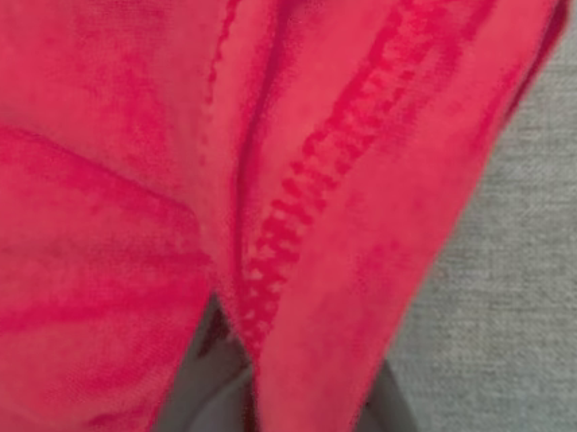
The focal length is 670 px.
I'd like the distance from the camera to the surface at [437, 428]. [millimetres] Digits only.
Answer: 125
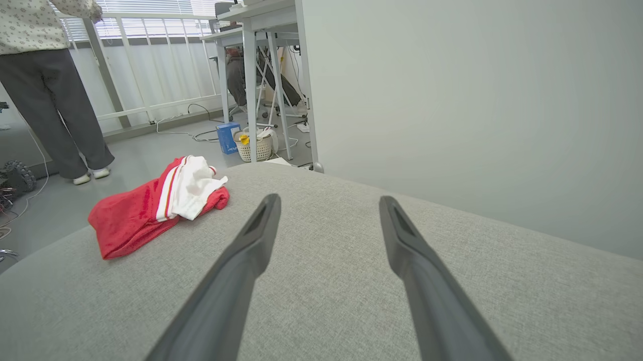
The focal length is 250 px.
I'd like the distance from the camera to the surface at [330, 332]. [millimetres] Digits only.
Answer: 177
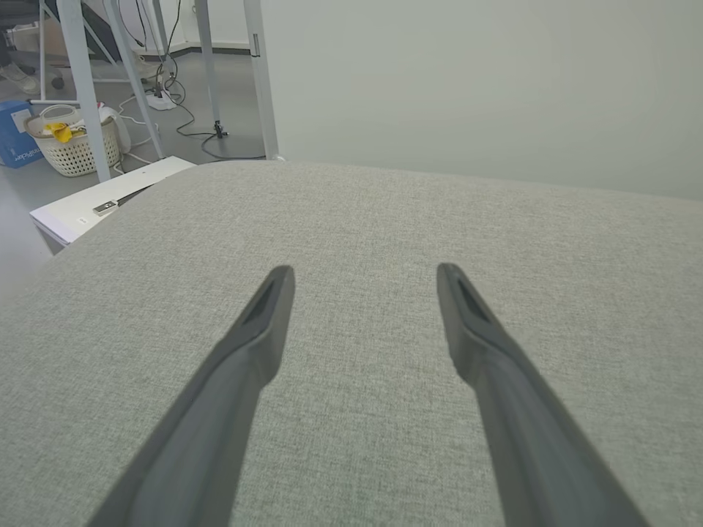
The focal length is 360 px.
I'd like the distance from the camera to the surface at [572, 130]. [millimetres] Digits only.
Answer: 499
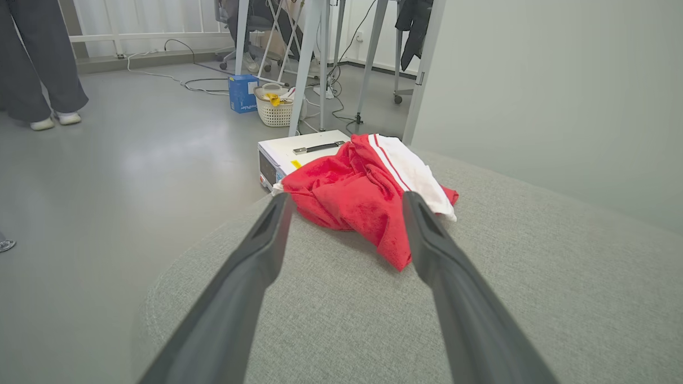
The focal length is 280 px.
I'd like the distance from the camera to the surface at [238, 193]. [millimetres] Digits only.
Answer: 909
